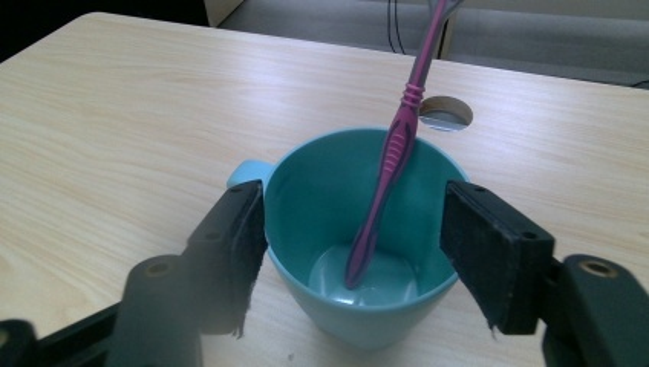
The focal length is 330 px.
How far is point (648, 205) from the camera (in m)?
0.236
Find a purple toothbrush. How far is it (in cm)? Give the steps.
Position in the image: (400, 139)
Opposite edges: (386, 137), (412, 146)
Size in pixels = √((412 − 386)² + (146 − 137)²) = 28 px
Physical size ≈ 1.2 cm
Depth = focal length × physical size / size in pixels = 330 × 1.2 / 28 = 14.1 cm
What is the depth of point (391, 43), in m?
1.505
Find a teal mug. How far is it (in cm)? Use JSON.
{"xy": [320, 181], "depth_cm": 17.3}
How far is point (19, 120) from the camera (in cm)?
35.2
